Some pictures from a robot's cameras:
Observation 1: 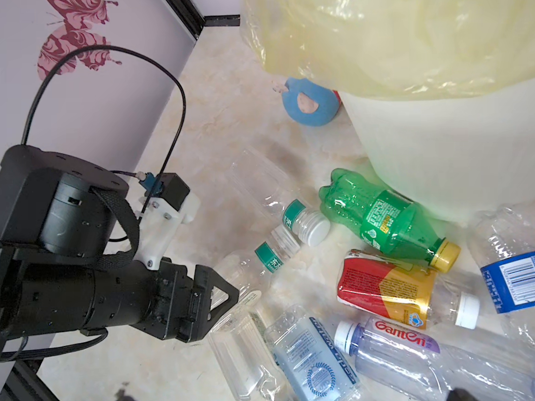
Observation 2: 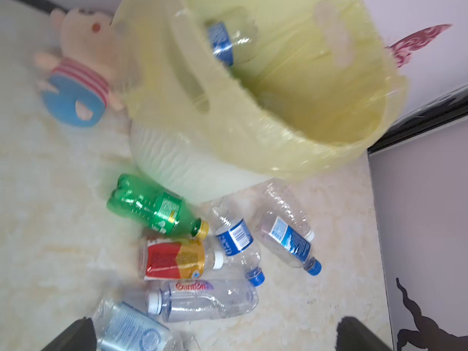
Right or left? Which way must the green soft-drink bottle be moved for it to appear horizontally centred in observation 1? left
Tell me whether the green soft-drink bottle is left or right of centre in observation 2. left
